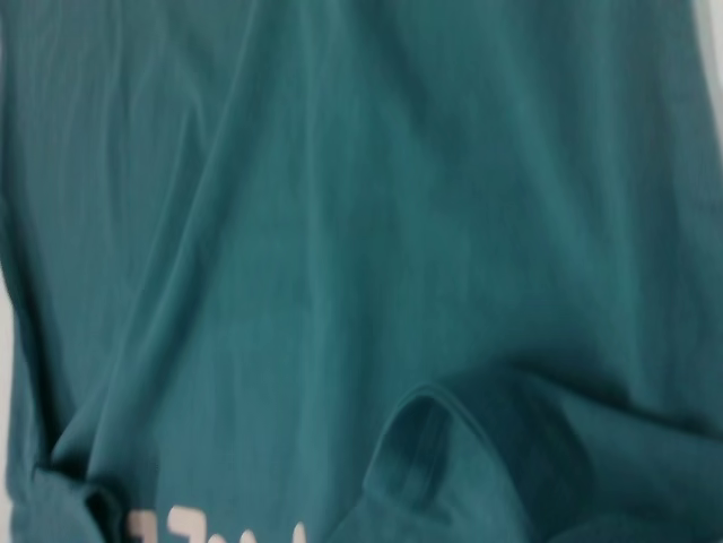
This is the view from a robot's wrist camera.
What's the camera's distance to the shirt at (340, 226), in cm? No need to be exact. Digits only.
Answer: 29
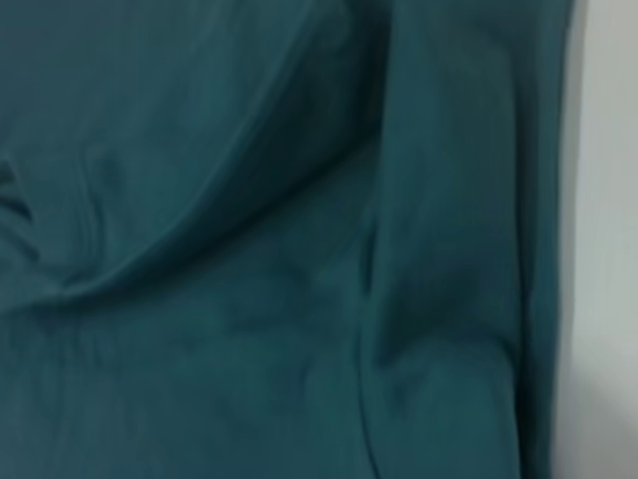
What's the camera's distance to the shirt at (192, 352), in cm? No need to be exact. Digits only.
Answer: 31
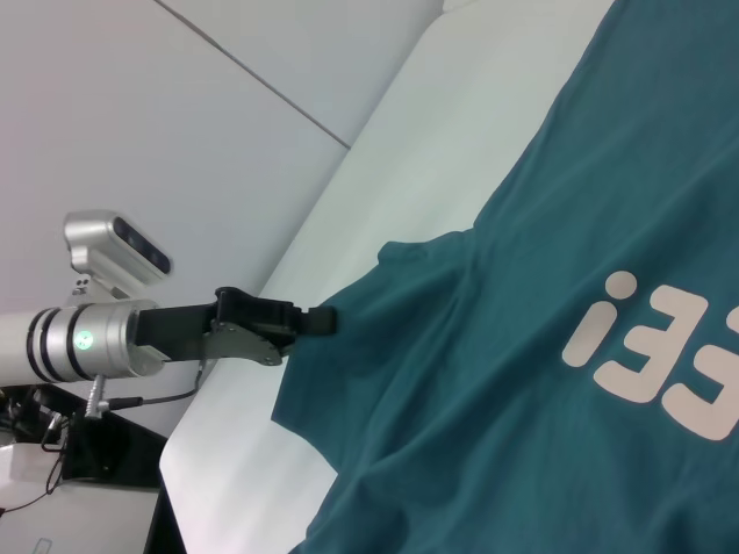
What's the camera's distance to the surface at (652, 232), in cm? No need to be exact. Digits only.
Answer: 32
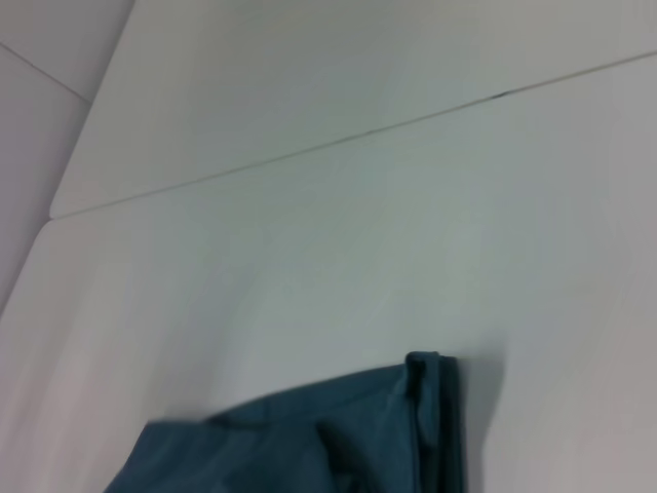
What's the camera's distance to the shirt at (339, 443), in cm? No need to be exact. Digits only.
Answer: 38
